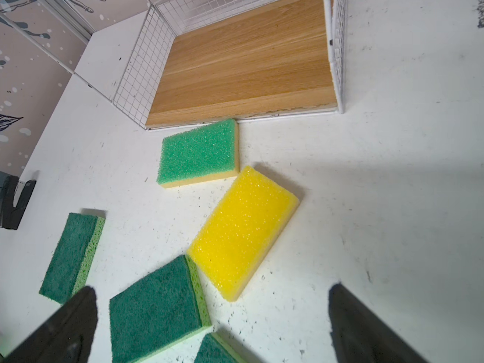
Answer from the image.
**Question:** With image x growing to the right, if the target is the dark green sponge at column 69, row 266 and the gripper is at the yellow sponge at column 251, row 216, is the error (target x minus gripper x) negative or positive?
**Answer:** negative

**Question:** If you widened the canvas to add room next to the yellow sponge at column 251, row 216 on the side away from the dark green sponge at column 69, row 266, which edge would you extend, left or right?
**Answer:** right

